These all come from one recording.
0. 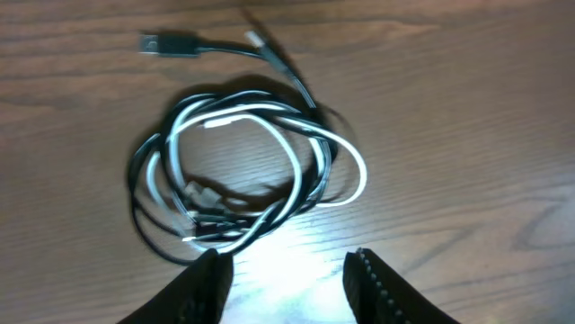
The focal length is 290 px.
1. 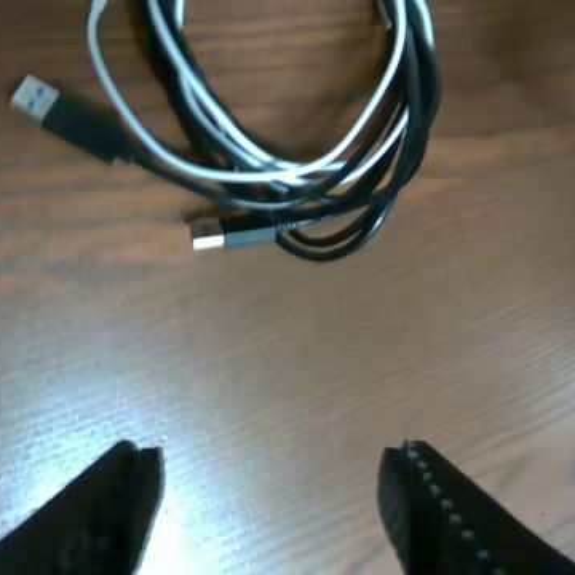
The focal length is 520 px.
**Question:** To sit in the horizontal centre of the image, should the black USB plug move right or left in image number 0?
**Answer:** right

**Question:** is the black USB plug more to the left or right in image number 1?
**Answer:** left

